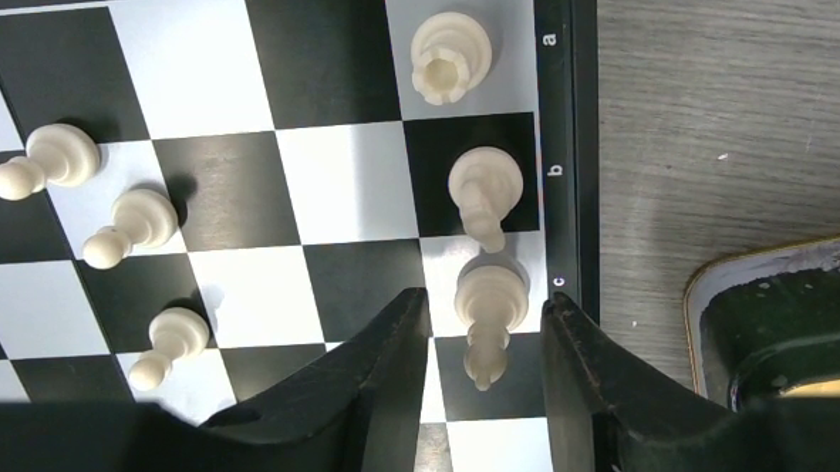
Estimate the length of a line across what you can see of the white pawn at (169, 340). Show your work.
Actual size ≈ 2.2 cm
Edge pixels: (130, 372), (200, 317)
Apparent size = sqrt((200 - 130)^2 + (372 - 317)^2) = 89 px
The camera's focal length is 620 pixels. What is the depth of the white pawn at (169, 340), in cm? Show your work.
Depth = focal length * actual size / apparent size = 620 * 2.2 / 89 = 15.3 cm
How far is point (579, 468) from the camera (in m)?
0.08
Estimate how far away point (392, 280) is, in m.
0.17
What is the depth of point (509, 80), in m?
0.14
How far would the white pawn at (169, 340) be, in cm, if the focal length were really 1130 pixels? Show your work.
Depth = focal length * actual size / apparent size = 1130 * 2.2 / 89 = 27.9 cm
